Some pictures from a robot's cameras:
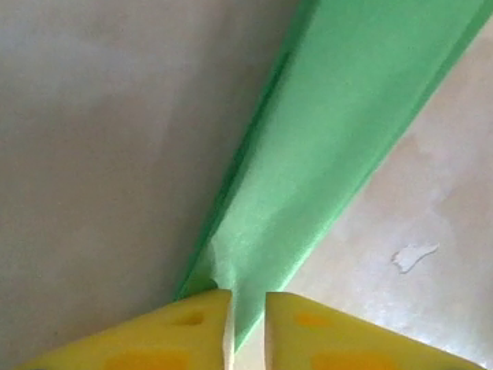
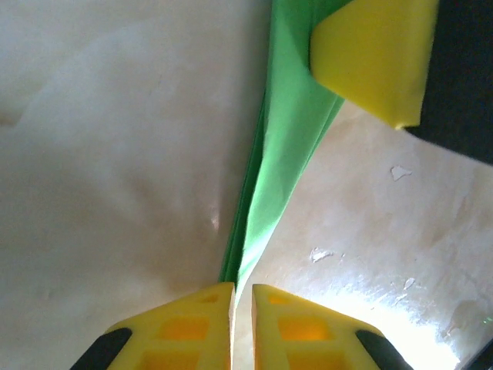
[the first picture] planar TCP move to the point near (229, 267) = 4 millimetres to the left; 6 millimetres up
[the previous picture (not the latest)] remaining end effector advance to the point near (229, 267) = 6 millimetres
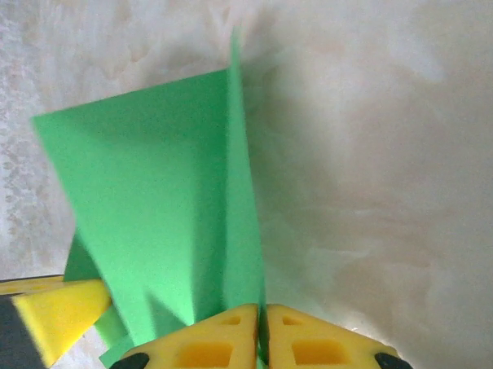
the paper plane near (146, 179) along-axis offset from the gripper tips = 39 millimetres
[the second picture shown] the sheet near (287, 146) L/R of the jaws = right
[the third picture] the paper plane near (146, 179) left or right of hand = left
